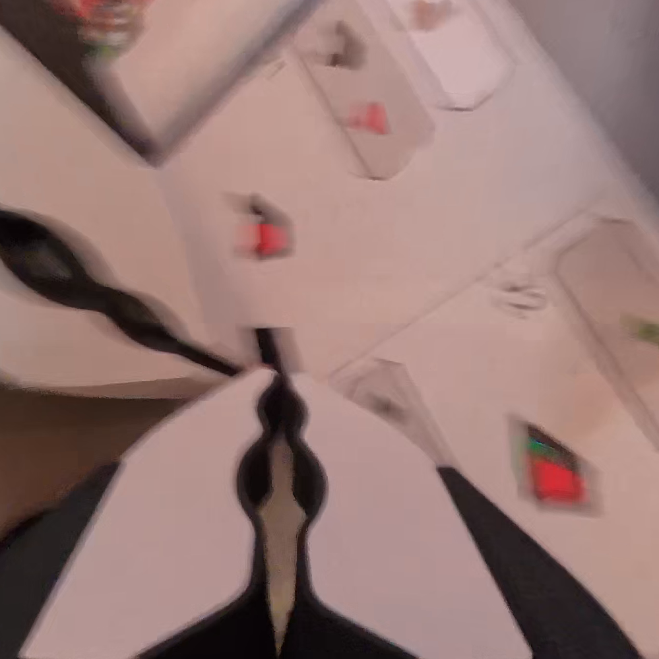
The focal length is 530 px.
- The spot at pixel (x=586, y=144) from the spot at pixel (x=107, y=3), distance?
A) 4.3 inches B) 6.3 inches
- B
- What distance separates the spot at pixel (x=597, y=392) from the spot at pixel (x=554, y=185)?
A) 3.9 inches B) 1.8 inches C) 17.5 inches D) 8.2 inches
- B
- The spot at pixel (x=345, y=493) — depth?
A) 4.8 inches B) 2.3 inches C) 3.4 inches
- C
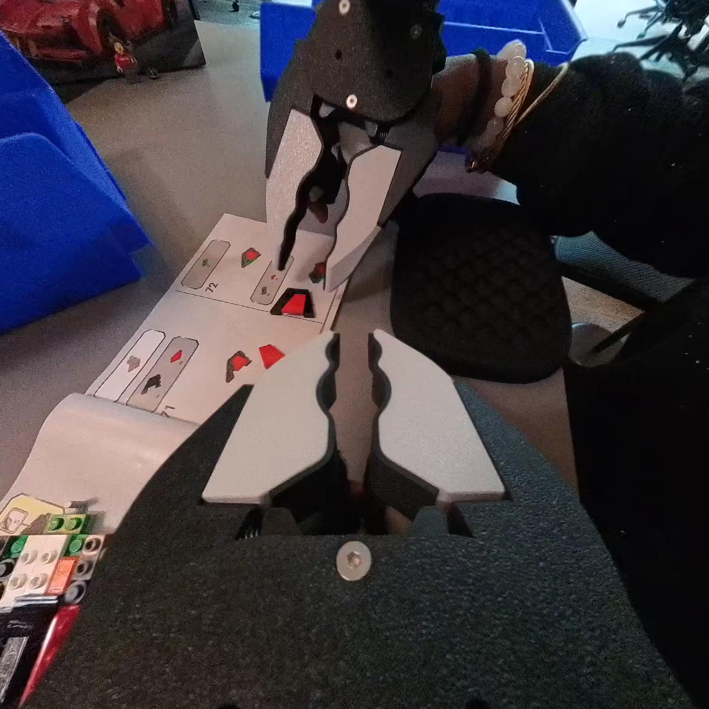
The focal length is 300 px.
- The spot at pixel (x=153, y=428) from the spot at pixel (x=229, y=127), distance?
A) 14.2 inches B) 21.3 inches C) 9.4 inches D) 32.1 inches
- A
- What distance separates the spot at pixel (x=439, y=155) from the spot at pixel (x=288, y=261)?
A) 9.3 inches B) 5.0 inches
- A
- The spot at pixel (x=229, y=127) — depth?
A) 29.6 inches B) 13.8 inches C) 3.0 inches D) 6.4 inches
- B
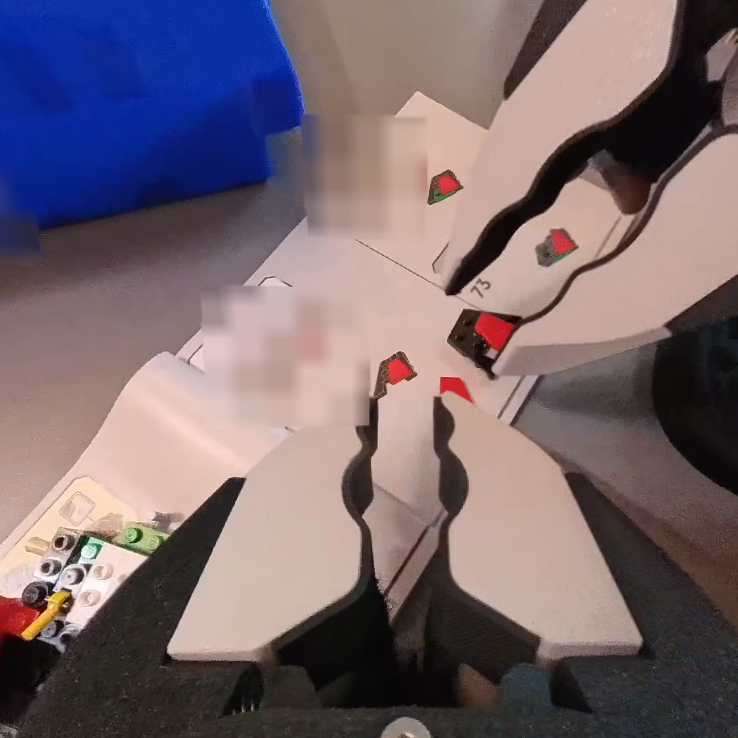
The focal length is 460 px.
- The spot at pixel (x=559, y=469) from the spot at pixel (x=480, y=34), distance?
A) 5.7 inches B) 10.9 inches
- B
- What distance separates the spot at pixel (x=306, y=509) from the spot at pixel (x=548, y=385)?
A) 1.9 inches B) 5.2 inches C) 3.1 inches
- B
- The spot at pixel (x=480, y=34) — depth?
A) 2.7 inches B) 5.5 inches C) 1.4 inches D) 10.9 inches
- D
